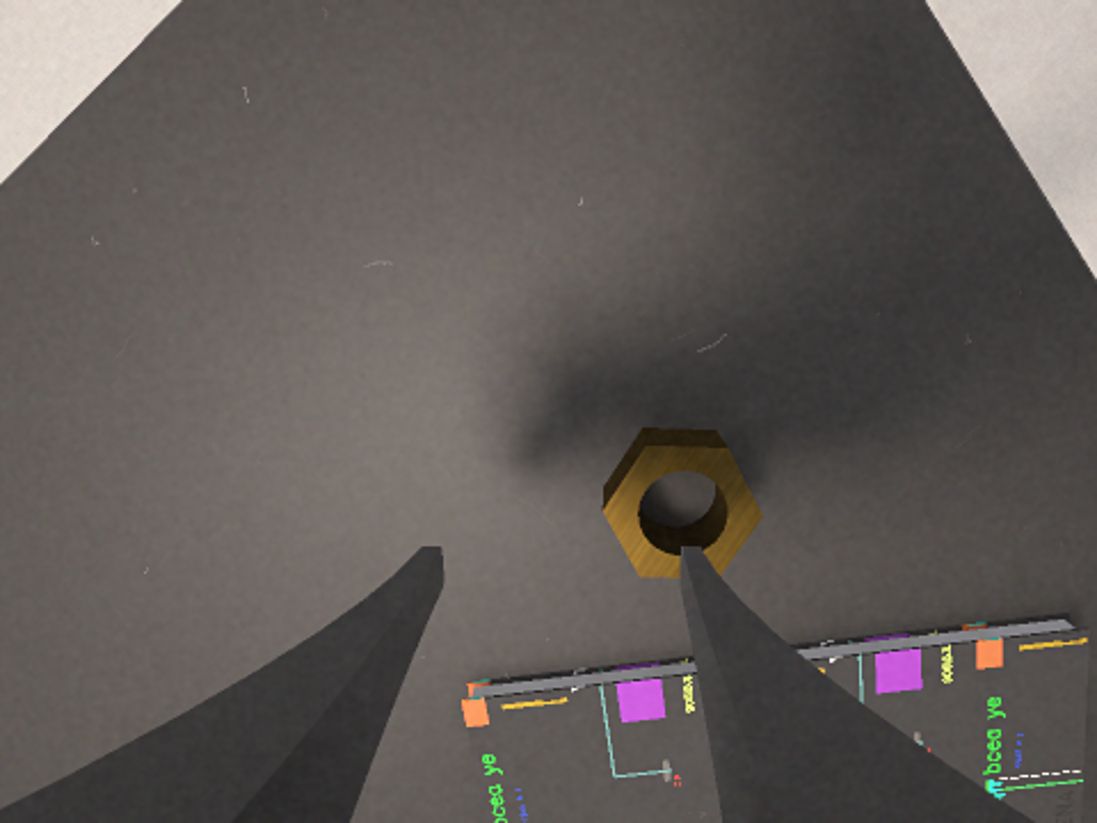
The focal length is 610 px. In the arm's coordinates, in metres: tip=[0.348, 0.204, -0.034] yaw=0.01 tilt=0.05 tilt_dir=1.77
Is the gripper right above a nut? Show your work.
Nut: pixel (705, 531)
Spot straight below the gripper: (573, 495)
Offset right in the image ≈ 0.040 m
Offset up in the image ≈ -0.007 m
Image right, in the arm's axes = (cos(yaw), sin(yaw)) = (cos(0.01), sin(0.01)) = (1.000, 0.010)
Image up, in the arm's axes = (-sin(yaw), cos(yaw)) = (-0.010, 1.000)
Move = offset right × image right + offset up × image up = 0.040 × (1.000, 0.010) + (-0.007) × (-0.010, 1.000) = (0.040, -0.007) m
New position = tip + move = (0.348, 0.204) + (0.040, -0.007) = (0.388, 0.197) m
Length of the move = √(0.040² + (-0.007)²) = 0.041 m
Lined up (within 0.02 m)? 0.041 ≥ 0.02, so no
